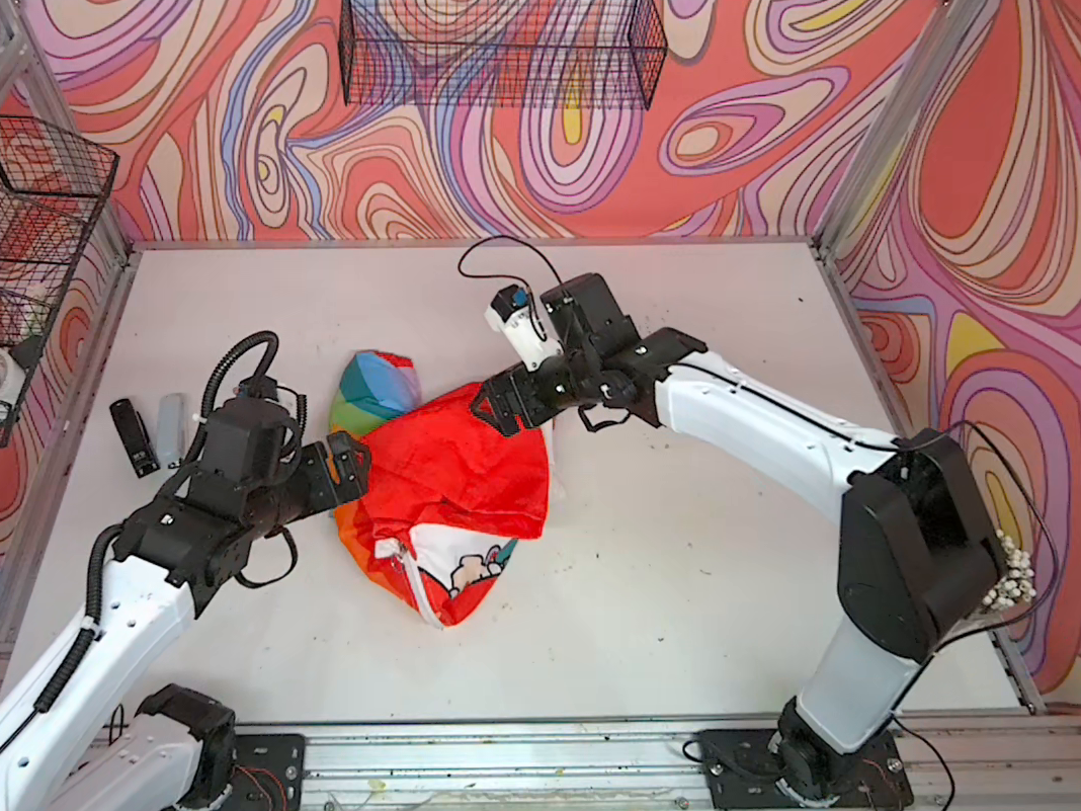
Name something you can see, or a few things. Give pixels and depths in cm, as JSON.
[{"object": "black stapler", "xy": [133, 432], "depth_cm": 96.6}]
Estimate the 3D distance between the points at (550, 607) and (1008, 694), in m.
0.50
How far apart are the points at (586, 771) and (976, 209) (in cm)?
79.7
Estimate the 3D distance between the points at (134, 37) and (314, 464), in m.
0.65
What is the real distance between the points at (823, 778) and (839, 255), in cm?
84.9
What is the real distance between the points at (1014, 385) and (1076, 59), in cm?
36.0
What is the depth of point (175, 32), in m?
0.98
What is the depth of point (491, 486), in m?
0.86
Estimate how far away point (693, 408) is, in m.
0.60
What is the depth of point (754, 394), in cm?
57.7
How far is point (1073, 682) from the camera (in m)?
0.80
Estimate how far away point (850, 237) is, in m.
1.22
